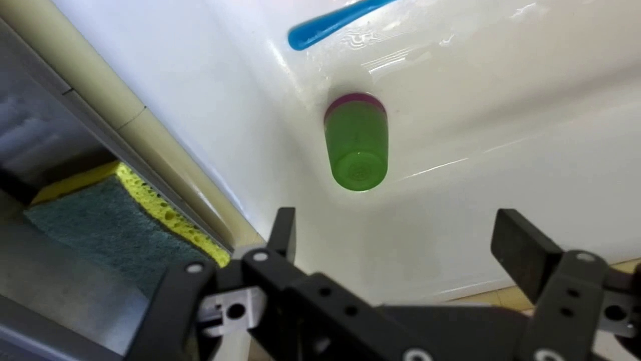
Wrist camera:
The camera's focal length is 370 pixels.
Compute the depth of pixel (227, 210) in camera coordinates.
A: 23 cm B: 33 cm
-> B
Compute the depth of the yellow sponge seen at (114, 220) in camera coordinates.
A: 16 cm B: 11 cm C: 22 cm
-> C
Compute the depth of pixel (449, 66) in camera coordinates.
A: 74 cm B: 39 cm C: 21 cm
-> B
Compute the depth of pixel (388, 102) in camera coordinates.
A: 89 cm B: 20 cm C: 191 cm D: 42 cm
-> D
Compute the depth of pixel (577, 140) in camera coordinates.
A: 21 cm B: 5 cm C: 10 cm D: 45 cm
-> D
Compute the depth of pixel (119, 329) in camera coordinates.
A: 25 cm B: 17 cm C: 38 cm D: 11 cm
-> A
camera-to-pixel (454, 160) minus camera-to-pixel (112, 73)?
A: 22 cm B: 10 cm
-> A
How far apart, point to point, are the yellow sponge seen at (114, 220) and pixel (449, 66)?
A: 34 cm B: 76 cm C: 16 cm
-> A
